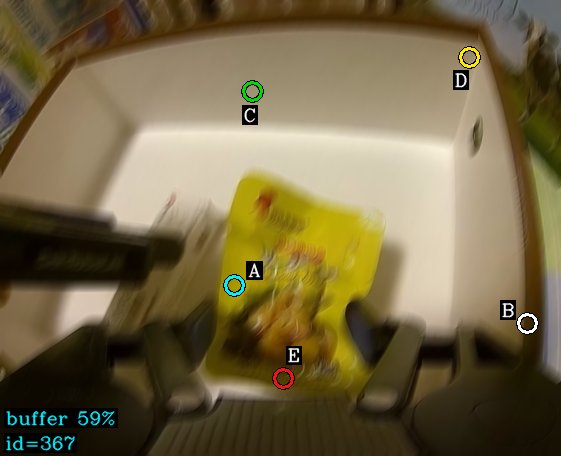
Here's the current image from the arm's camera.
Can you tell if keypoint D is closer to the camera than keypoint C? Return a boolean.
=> true
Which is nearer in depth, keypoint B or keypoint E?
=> keypoint B
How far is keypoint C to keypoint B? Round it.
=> 0.24 metres
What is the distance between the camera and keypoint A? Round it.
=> 0.14 metres
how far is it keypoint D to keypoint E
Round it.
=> 0.21 metres
